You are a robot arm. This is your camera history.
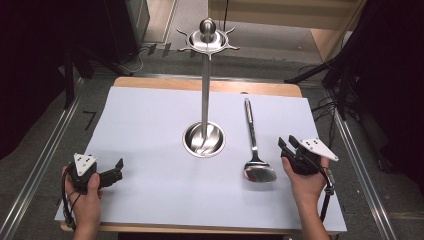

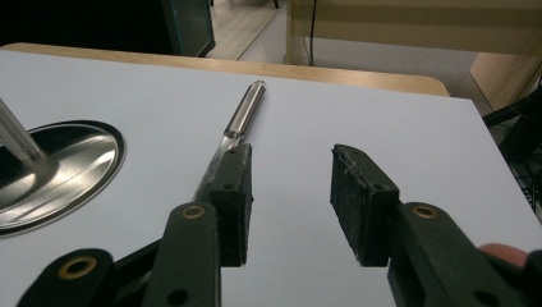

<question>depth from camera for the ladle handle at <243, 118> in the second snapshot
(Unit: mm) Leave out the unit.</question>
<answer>285</answer>
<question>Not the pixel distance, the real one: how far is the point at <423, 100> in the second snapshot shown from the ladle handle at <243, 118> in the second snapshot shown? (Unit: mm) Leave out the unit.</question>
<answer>215</answer>
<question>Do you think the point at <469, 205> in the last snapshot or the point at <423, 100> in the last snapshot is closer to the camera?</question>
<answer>point at <469, 205> in the last snapshot</answer>
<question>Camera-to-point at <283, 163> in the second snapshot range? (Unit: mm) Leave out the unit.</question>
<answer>254</answer>
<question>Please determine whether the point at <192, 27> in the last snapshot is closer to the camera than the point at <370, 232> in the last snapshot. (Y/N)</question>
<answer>N</answer>
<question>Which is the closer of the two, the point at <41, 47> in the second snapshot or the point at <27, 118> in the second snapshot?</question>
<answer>point at <27, 118> in the second snapshot</answer>
